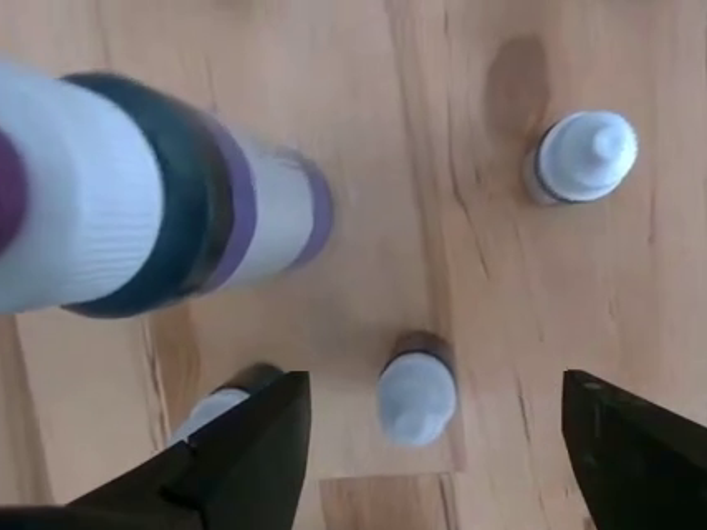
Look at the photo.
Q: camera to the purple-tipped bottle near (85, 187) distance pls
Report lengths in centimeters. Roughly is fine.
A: Approx. 6 cm
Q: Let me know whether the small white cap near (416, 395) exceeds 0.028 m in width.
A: Nope
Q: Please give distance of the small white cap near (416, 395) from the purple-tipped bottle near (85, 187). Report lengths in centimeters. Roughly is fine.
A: Approx. 8 cm
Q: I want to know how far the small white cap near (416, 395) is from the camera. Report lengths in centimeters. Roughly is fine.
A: Approx. 12 cm
